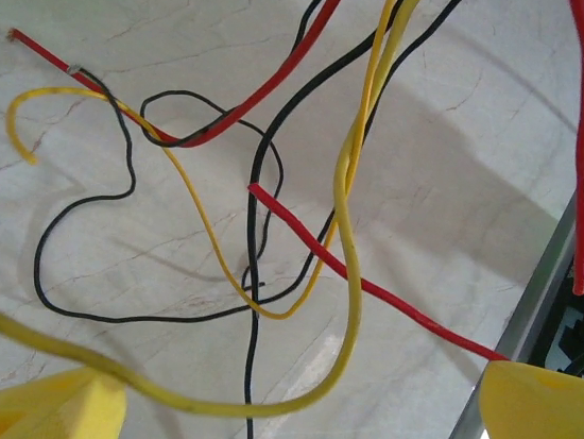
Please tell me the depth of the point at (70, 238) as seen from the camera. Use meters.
Roughly 0.166 m from the viewpoint.
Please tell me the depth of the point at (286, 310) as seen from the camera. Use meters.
Roughly 0.195 m from the viewpoint.
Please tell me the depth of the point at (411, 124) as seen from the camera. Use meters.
Roughly 0.261 m from the viewpoint.
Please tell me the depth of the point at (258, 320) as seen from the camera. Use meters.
Roughly 0.188 m from the viewpoint.
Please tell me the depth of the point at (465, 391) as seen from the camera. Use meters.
Roughly 0.225 m from the viewpoint.
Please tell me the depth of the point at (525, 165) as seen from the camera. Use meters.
Roughly 0.298 m from the viewpoint.
